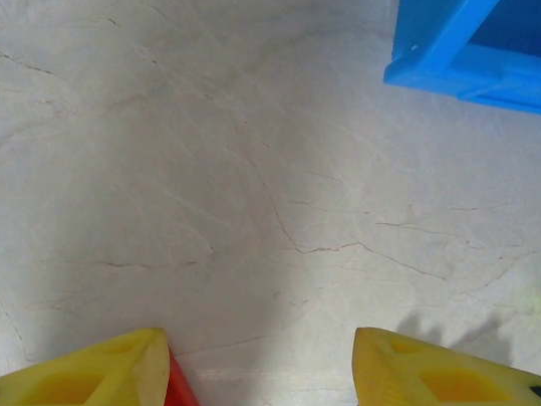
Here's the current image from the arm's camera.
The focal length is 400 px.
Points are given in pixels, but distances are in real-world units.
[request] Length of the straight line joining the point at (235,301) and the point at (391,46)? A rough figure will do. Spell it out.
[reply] Seventeen centimetres.
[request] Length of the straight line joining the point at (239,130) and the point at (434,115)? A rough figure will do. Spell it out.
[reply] Eleven centimetres.
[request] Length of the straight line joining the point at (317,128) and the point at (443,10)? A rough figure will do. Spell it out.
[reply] Eight centimetres.
